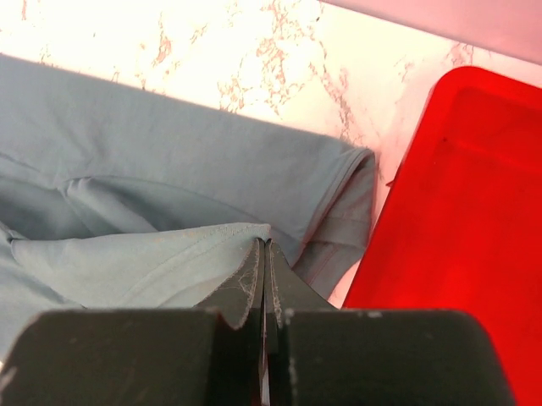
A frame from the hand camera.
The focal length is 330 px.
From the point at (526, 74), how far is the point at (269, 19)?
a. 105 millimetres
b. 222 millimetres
b. 222 millimetres
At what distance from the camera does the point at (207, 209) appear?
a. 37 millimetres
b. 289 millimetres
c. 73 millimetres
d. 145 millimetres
b. 289 millimetres
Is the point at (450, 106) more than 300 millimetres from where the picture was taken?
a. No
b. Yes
a. No
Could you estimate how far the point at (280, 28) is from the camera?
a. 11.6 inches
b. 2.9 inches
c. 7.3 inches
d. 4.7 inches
a. 11.6 inches
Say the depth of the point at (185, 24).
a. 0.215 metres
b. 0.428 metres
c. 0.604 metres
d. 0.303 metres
d. 0.303 metres
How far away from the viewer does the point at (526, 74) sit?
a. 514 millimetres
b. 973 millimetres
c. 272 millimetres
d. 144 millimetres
c. 272 millimetres
